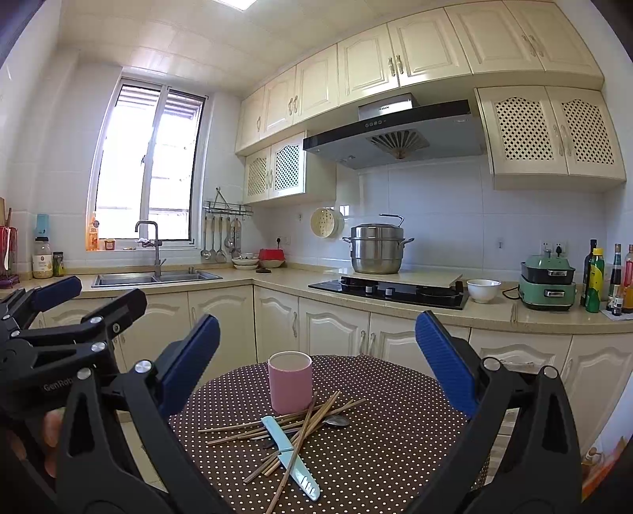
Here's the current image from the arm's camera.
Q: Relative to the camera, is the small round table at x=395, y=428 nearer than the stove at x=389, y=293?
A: Yes
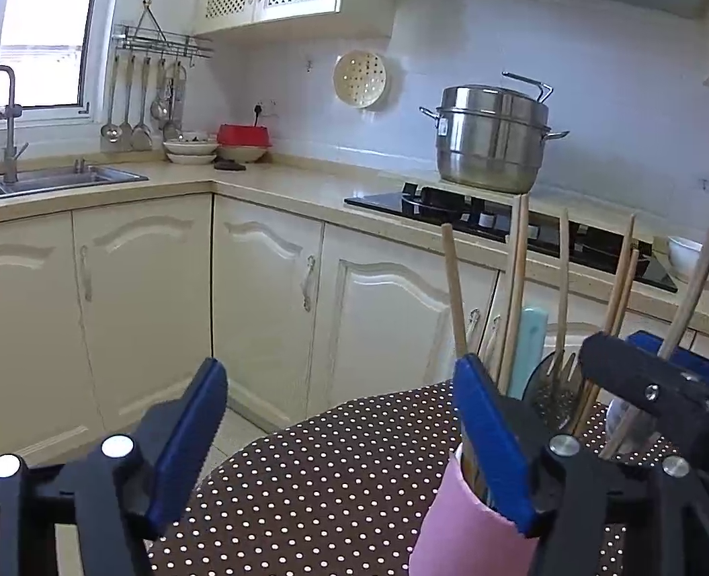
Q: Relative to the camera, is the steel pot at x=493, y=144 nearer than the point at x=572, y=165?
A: Yes
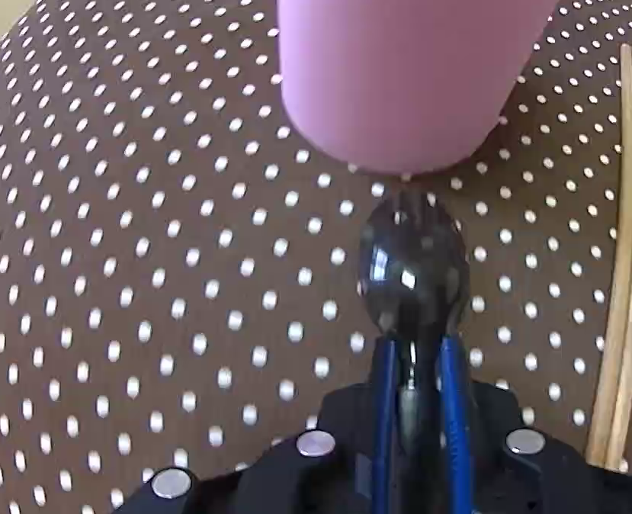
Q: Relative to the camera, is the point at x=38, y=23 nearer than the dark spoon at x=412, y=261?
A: No
